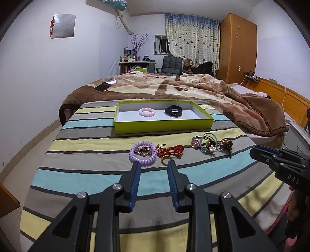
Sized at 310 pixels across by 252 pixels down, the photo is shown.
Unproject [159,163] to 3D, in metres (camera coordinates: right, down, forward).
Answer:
(0.012, 0.055, 0.214)

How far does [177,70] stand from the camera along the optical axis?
7.524 ft

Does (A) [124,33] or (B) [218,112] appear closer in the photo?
(B) [218,112]

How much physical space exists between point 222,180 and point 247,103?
0.968 meters

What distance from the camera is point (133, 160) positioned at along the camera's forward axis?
21.1cm

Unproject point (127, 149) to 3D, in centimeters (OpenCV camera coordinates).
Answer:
(-5.4, 3.3, 24.2)

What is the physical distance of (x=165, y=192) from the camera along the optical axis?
0.537ft

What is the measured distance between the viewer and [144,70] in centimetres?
224.1

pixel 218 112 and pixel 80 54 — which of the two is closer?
pixel 218 112

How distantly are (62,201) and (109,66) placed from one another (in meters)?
2.463

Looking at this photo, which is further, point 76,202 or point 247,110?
point 247,110

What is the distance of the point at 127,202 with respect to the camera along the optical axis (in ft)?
0.222

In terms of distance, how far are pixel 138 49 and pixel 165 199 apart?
3092mm

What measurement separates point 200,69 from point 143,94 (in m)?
1.984

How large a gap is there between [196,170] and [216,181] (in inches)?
1.70

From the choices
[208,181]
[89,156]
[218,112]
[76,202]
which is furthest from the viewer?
[218,112]

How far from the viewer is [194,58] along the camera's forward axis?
2.175 metres

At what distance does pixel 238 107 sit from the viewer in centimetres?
73.8

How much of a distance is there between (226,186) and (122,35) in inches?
119.73

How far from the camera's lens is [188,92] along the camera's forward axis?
2.828 ft

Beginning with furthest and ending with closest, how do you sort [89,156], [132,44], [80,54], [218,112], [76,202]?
1. [132,44]
2. [80,54]
3. [218,112]
4. [89,156]
5. [76,202]

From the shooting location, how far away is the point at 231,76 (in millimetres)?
1529

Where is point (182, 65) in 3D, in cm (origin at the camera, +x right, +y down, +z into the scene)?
(62.2, -147.1, 224.0)
